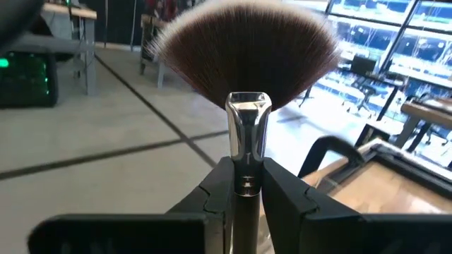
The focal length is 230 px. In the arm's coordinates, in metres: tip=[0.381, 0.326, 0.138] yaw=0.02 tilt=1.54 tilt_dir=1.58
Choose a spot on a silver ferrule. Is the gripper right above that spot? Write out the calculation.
Silver ferrule: at (247, 120)
Where the gripper would land: (248, 168)
Error right in the picture: about -0.006 m
Error up in the picture: about -0.008 m (as if seen from straight overhead; perspective puts the point's pixel above the landing spot)
Picture right, in the arm's axes = (cos(yaw), sin(yaw)) = (cos(0.02), sin(0.02)) = (1.000, 0.020)
Picture up, in the arm's axes = (-sin(yaw), cos(yaw)) = (-0.020, 1.000)
Move = error right * picture right + error up * picture up = -0.006 * (1.000, 0.020) + (-0.008) * (-0.020, 1.000) = (-0.006, -0.008) m
New position = tip + move = (0.381, 0.326) + (-0.006, -0.008) = (0.375, 0.318) m
Distance to move = sqrt((-0.006)^2 + (-0.008)^2) = 0.010 m
Lined up (within 0.02 m)? 0.010 < 0.02, so yes
